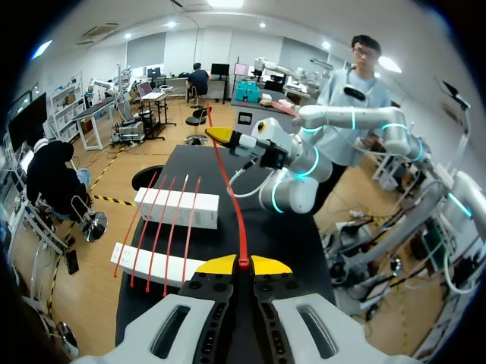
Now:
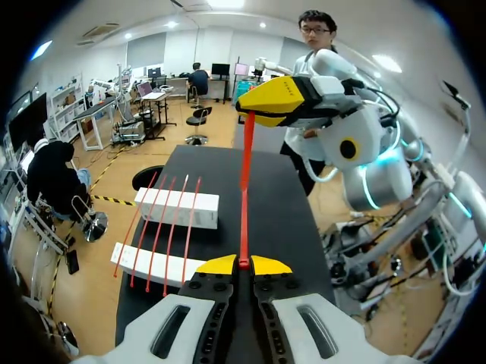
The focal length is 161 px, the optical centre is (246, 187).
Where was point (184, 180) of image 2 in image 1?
[184, 180]
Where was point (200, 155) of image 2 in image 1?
[200, 155]
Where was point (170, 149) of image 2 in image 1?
[170, 149]
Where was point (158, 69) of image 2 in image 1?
[157, 69]
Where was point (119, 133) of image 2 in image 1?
[119, 133]
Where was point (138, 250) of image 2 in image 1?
[138, 250]
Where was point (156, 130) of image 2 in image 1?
[155, 129]
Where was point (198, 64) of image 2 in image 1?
[199, 65]
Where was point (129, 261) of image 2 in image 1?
[129, 261]
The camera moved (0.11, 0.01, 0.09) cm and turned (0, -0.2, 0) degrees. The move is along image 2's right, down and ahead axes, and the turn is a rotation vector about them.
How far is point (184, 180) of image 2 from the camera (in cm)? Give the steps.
Match in image 1: (184, 180)
Lens distortion: small
Without the rotation = (184, 180) rotated by (0, 0.2, 0) degrees = (185, 180)
Parallax in x = 185 - 184 = 1 px, too small to triangulate
Depth ≈ 67.5 cm
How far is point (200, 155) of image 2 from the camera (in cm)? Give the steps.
Match in image 1: (200, 155)
Lens distortion: small
Without the rotation = (200, 155) rotated by (0, 0.2, 0) degrees = (201, 155)
Parallax in x = 201 - 200 = 1 px, too small to triangulate
Depth ≈ 83.0 cm
